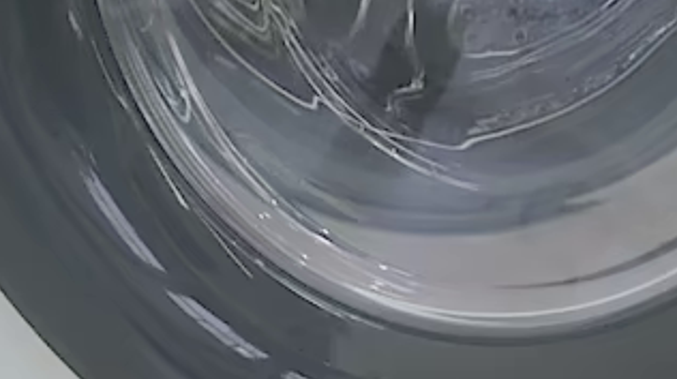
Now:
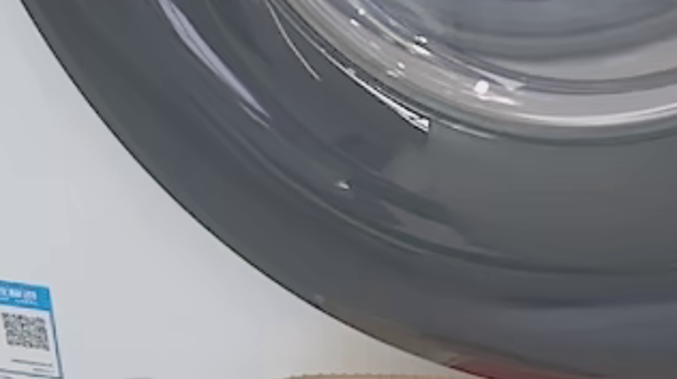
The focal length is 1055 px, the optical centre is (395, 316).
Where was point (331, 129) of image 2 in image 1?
[198, 272]
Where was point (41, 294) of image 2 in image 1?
out of view
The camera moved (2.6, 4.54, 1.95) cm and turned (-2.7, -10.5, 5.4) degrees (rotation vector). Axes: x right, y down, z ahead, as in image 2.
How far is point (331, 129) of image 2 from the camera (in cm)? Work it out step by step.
Same point in image 1: (198, 272)
Lens distortion: small
Without the rotation = (198, 272) rotated by (2.7, 10.5, -5.4) degrees = (388, 233)
Shift in y = 233 − 129 = 104 px
Pixels from centre = 233 − 316 = -83 px
Depth = (focal length × move down − pixels from centre × move ahead) / shift = (1055 × 4.54 − (-83) × 1.95) / 104 = (4789.7 − (-161.85)) / 104 = 4951.55 / 104 = 47.6 cm
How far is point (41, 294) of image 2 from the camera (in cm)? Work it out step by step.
Same point in image 1: out of view, so can't triangulate
Depth ≈ 60.2 cm
